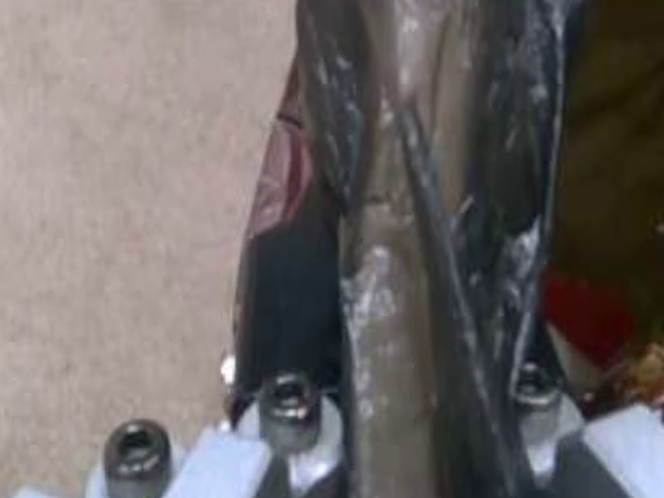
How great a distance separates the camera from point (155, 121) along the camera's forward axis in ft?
2.02

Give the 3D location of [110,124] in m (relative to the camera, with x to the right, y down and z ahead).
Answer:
(-0.178, -0.075, 0.615)

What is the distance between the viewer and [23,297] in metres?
0.56

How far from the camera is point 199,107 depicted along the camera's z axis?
24.32 inches

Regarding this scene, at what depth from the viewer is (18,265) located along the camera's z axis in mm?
569

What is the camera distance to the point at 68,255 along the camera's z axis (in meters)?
0.57

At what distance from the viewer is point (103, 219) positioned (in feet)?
1.90

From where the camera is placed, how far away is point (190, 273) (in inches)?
22.06

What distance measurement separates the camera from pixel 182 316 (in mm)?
547

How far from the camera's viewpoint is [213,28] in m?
0.65

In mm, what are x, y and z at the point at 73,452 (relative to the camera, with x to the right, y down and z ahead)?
(-171, 100, 514)

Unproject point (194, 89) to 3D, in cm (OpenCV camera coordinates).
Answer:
(-11.2, -9.7, 62.4)
